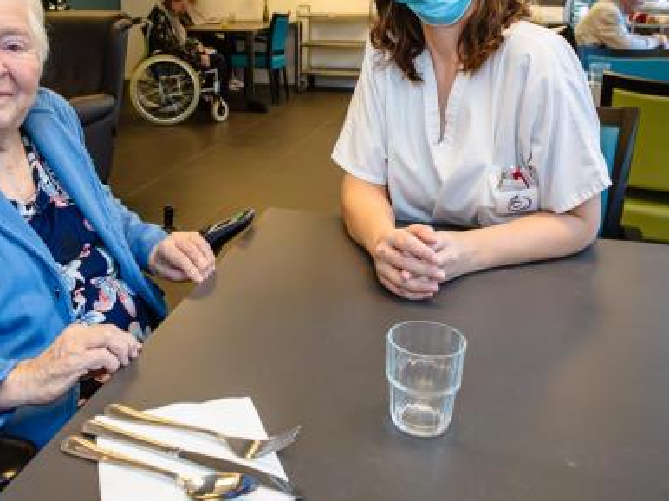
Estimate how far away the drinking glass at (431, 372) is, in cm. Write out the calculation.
Opposite edges: (425, 320), (425, 438)
True size ≈ 13.0 cm
Size in the image = 438 − 320 = 118 px
Focal length ≈ 690 px
Distance from the camera = focal length × true size / size in the image = 690 × 13.0 / 118 = 76.0 cm
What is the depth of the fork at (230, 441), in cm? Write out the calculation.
Opposite edges: (106, 412), (297, 437)
True size ≈ 19.9 cm
Size in the image = √((297 − 106)² + (437 − 412)²) = 193 px
Distance from the camera = focal length × true size / size in the image = 690 × 19.9 / 193 = 71.1 cm
